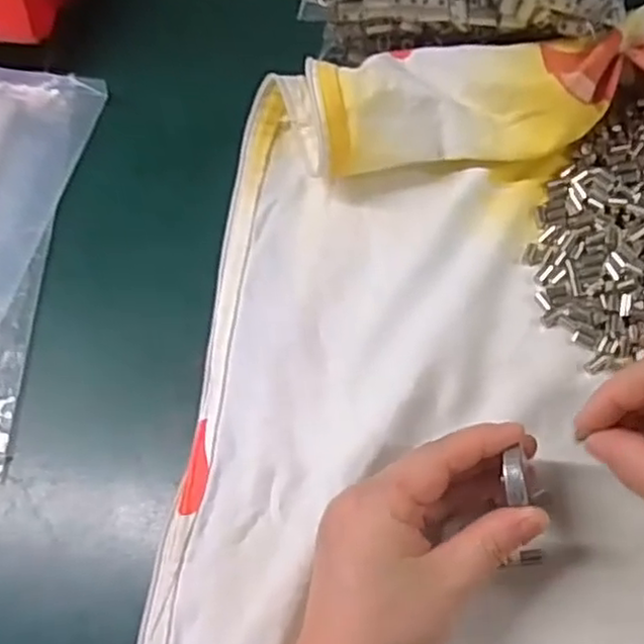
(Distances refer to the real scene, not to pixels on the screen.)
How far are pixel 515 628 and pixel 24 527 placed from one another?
24.2 cm

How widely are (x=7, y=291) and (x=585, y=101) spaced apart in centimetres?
32.1

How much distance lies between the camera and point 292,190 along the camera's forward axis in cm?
40.7

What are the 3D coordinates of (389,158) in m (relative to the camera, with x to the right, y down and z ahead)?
(0.039, -0.084, 0.381)

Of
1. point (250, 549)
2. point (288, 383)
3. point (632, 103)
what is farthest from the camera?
point (632, 103)

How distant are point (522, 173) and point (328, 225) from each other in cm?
11.1

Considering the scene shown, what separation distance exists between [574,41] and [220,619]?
331mm

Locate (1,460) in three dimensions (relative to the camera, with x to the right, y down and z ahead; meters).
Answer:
(-0.156, 0.072, 0.372)

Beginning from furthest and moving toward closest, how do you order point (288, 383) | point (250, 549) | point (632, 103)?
point (632, 103) > point (288, 383) > point (250, 549)

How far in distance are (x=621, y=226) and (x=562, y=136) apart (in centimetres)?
5.7

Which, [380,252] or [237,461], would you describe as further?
[380,252]

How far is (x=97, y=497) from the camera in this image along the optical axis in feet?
1.166

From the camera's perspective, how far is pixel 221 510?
329 mm

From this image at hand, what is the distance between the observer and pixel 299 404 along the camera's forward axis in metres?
0.343

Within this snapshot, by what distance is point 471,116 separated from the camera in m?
0.372

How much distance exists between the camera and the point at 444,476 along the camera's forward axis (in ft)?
0.871

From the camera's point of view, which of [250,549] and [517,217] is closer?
[250,549]

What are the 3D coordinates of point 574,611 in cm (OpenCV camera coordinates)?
(11.6, 13.2, 28.6)

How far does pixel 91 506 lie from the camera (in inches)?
13.96

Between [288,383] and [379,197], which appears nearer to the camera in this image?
[288,383]

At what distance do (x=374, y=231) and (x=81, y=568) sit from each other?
0.224 metres

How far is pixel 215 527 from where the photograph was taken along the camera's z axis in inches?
12.82

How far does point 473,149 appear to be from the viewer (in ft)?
1.246
